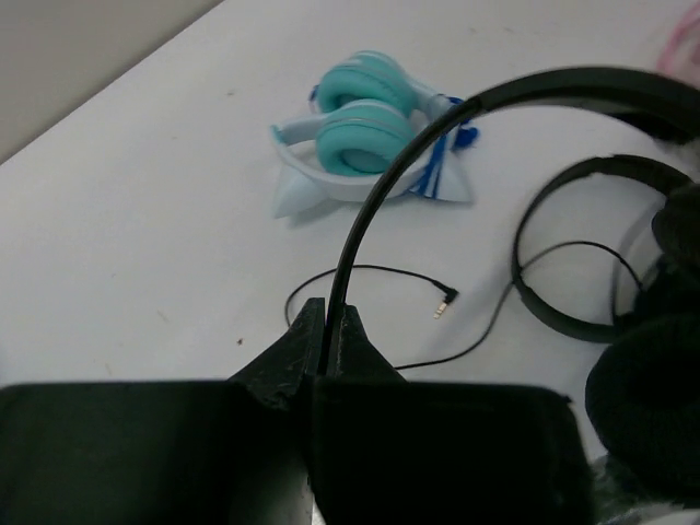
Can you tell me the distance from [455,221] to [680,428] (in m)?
0.254

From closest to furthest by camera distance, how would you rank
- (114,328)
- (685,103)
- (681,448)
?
(685,103) < (681,448) < (114,328)

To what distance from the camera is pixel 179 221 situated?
1.404 feet

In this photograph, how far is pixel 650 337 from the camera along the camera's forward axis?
0.550 feet

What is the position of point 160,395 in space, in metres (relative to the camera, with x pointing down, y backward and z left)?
(0.010, -0.034, 0.015)

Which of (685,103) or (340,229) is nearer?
(685,103)

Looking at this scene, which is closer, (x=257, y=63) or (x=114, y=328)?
(x=114, y=328)

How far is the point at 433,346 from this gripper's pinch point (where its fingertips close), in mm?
207

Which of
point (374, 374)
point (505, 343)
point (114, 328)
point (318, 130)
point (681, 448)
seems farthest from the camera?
point (114, 328)

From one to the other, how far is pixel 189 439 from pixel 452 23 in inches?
21.34

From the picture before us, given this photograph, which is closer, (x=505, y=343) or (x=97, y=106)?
(x=505, y=343)

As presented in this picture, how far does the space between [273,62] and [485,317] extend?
374 mm

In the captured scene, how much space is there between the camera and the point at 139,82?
0.522m

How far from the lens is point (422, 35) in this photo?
0.476m

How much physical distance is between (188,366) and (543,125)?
38.9 cm

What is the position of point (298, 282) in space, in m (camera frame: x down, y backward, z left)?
(0.014, -0.380, 0.046)

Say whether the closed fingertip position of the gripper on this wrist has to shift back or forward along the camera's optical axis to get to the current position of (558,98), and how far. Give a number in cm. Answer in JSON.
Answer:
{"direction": "back", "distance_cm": 3.1}

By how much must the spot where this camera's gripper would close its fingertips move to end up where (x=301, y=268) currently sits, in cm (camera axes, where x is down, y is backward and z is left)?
(-1.5, -23.6, 3.7)

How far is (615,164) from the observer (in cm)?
35.6

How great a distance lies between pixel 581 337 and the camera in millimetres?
315

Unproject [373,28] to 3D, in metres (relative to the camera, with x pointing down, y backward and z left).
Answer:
(-0.274, -0.493, -0.027)

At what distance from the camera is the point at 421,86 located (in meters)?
0.385

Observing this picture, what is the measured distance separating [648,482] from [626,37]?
451mm

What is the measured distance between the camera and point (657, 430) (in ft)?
0.482

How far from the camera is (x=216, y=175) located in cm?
44.4

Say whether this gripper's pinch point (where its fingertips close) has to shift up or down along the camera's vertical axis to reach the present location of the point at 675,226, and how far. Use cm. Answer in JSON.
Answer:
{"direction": "up", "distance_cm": 2.9}

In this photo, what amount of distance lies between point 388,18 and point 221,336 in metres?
0.403
